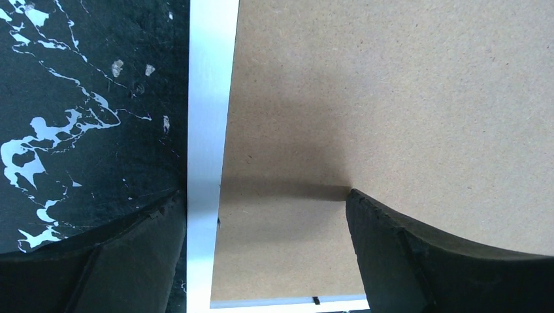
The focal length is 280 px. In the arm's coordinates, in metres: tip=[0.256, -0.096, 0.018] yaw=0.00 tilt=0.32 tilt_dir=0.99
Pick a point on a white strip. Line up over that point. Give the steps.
White strip: at (214, 13)
Where the gripper would land: (267, 192)
Error right in the image ≈ -0.017 m
Error up in the image ≈ 0.086 m
Image right, in the arm's axes = (cos(yaw), sin(yaw)) = (cos(0.00), sin(0.00)) = (1.000, 0.000)
Image up, in the arm's axes = (-sin(yaw), cos(yaw)) = (0.000, 1.000)
Move = error right · image right + error up · image up = -0.017 · (1.000, 0.000) + 0.086 · (0.000, 1.000) = (-0.017, 0.086) m
New position = tip + move = (0.256, -0.096) + (-0.017, 0.086) = (0.239, -0.010) m
Length of the move = √((-0.017)² + 0.086²) = 0.088 m
Lined up before moving (within 0.02 m)? 0.088 ≥ 0.02, so no
